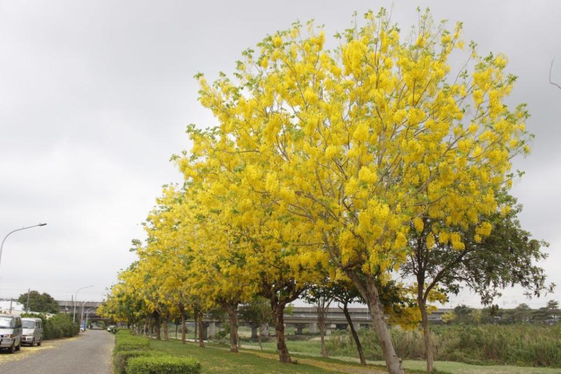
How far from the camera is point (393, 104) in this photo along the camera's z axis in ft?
32.6

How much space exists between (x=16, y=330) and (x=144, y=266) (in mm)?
12105

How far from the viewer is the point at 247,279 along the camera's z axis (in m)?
19.3

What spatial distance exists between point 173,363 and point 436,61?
8022 millimetres

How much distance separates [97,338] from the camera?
51.5m

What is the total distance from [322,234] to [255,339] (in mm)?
68990

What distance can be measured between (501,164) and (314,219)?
4104 millimetres

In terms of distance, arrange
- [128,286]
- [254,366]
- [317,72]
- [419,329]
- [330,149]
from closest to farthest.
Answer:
[330,149] → [317,72] → [254,366] → [419,329] → [128,286]

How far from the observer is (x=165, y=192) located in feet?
80.9

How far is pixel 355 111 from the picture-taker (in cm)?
1002

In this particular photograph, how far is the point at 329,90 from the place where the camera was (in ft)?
35.0

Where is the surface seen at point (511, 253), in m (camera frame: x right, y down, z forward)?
(8.58, 2.49, 17.72)

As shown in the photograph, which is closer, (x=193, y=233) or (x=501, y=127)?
(x=501, y=127)

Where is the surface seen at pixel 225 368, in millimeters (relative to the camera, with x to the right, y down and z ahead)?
(-1816, 6032, 15828)

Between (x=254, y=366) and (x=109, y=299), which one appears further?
(x=109, y=299)

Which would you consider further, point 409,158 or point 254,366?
point 254,366

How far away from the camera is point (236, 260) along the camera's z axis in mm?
16188

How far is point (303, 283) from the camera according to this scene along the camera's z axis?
18.3 metres

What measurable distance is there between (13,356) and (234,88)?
16.1 m

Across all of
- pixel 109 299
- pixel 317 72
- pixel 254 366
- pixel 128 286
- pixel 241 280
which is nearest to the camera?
pixel 317 72

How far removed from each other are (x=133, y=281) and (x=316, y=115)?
3451 cm

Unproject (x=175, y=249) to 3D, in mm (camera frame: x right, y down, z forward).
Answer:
(-5150, 3084, 23375)

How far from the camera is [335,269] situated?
12391 mm
